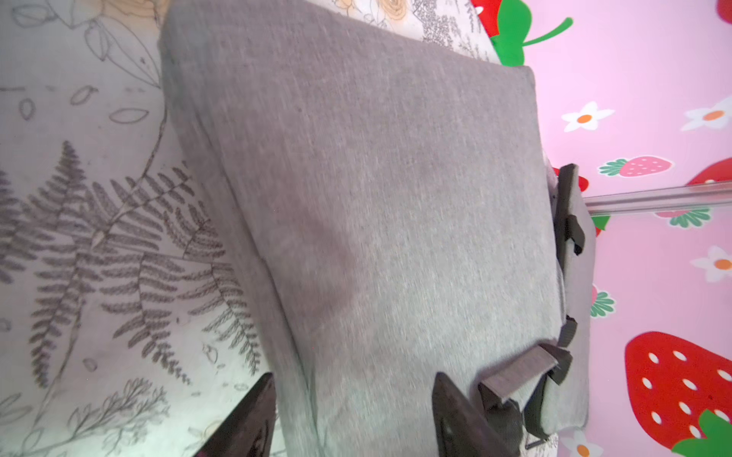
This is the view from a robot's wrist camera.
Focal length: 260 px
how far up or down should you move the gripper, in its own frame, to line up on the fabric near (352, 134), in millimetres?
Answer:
up: 73
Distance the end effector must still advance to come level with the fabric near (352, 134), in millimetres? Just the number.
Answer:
75
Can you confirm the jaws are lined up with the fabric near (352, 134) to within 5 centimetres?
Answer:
No
